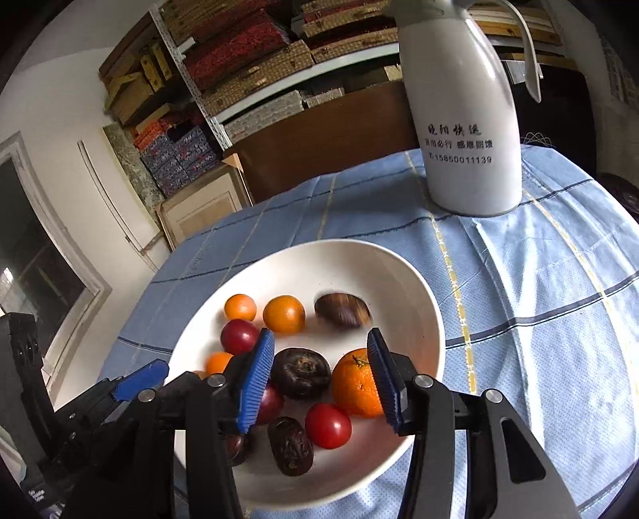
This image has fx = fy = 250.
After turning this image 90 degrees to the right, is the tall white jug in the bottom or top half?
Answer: bottom
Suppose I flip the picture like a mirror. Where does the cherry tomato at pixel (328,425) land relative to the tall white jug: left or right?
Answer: right
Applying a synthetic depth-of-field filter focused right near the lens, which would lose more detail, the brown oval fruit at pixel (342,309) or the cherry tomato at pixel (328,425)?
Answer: the brown oval fruit
